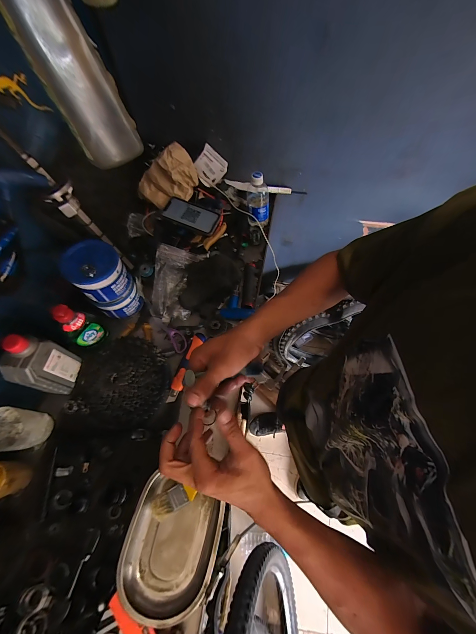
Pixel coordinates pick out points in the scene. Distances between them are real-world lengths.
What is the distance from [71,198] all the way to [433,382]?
599 mm

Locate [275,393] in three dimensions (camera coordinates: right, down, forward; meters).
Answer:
(0.209, 0.418, 1.357)

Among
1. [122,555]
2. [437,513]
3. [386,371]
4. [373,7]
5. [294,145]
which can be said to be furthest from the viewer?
[294,145]

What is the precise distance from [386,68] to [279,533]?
0.77m

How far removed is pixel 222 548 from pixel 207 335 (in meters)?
0.50

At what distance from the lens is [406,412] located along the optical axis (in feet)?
0.69

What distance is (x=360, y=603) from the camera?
0.26 meters

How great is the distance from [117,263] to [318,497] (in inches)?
24.05

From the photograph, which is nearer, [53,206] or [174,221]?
[53,206]

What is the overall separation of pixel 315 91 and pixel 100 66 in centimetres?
50.2

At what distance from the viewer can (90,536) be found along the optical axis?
478mm

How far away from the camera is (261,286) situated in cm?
136.3

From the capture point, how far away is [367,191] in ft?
2.62

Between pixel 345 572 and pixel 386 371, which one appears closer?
pixel 386 371

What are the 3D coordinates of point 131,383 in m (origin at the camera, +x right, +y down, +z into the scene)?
(-0.220, 0.141, 0.552)

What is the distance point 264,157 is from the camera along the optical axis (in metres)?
0.78

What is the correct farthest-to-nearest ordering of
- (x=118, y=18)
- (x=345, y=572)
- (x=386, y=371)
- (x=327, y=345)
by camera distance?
(x=327, y=345) → (x=118, y=18) → (x=345, y=572) → (x=386, y=371)

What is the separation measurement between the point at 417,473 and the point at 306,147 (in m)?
0.80

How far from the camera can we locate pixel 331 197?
83.5 centimetres

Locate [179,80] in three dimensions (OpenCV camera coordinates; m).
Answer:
(-0.136, -0.570, 0.624)

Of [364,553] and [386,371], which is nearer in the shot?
[386,371]

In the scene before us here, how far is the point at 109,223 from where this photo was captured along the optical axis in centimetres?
66.7

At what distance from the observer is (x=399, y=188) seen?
0.76 meters
